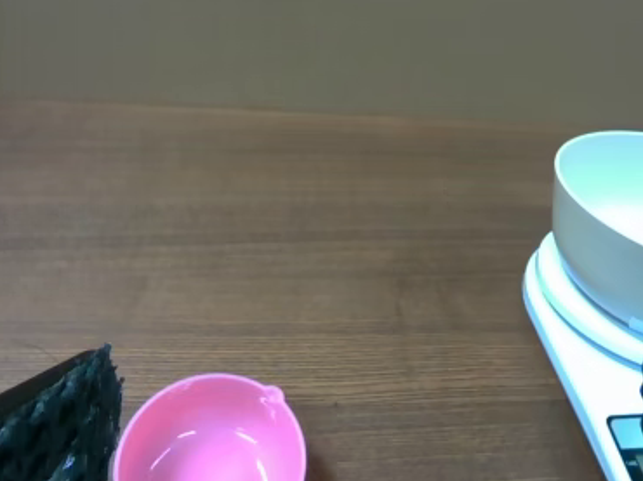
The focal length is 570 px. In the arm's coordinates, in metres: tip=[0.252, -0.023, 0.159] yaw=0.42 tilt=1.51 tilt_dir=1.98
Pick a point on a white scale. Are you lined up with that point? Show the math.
White scale: at (598, 349)
Going straight down, the gripper lands: below the picture
Offset right in the picture ≈ 0.132 m
Offset up in the picture ≈ 0.164 m
Picture right, in the arm's axes = (cos(yaw), sin(yaw)) = (cos(0.42), sin(0.42)) = (0.913, 0.408)
Picture up, in the arm's axes = (-sin(yaw), cos(yaw)) = (-0.408, 0.913)
Move = offset right × picture right + offset up × picture up = 0.132 × (0.913, 0.408) + 0.164 × (-0.408, 0.913) = (0.054, 0.204) m
Goal = tip + move = (0.252, -0.023) + (0.054, 0.204) = (0.306, 0.181) m
Length of the move = √(0.054² + 0.204²) = 0.211 m
Lined up (within 0.02 m)? 0.211 ≥ 0.02, so no
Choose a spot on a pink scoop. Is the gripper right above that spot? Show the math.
Pink scoop: at (212, 438)
Going straight down, the gripper lands: below the picture
Offset right in the picture ≈ -0.066 m
Offset up in the picture ≈ 0.098 m
Picture right, in the arm's axes = (cos(yaw), sin(yaw)) = (cos(0.42), sin(0.42)) = (0.913, 0.408)
Picture up, in the arm's axes = (-sin(yaw), cos(yaw)) = (-0.408, 0.913)
Move = offset right × picture right + offset up × picture up = -0.066 × (0.913, 0.408) + 0.098 × (-0.408, 0.913) = (-0.100, 0.063) m
Goal = tip + move = (0.252, -0.023) + (-0.100, 0.063) = (0.152, 0.040) m
Length of the move = √((-0.100)² + 0.063²) = 0.118 m
Lined up (within 0.02 m)? 0.118 ≥ 0.02, so no
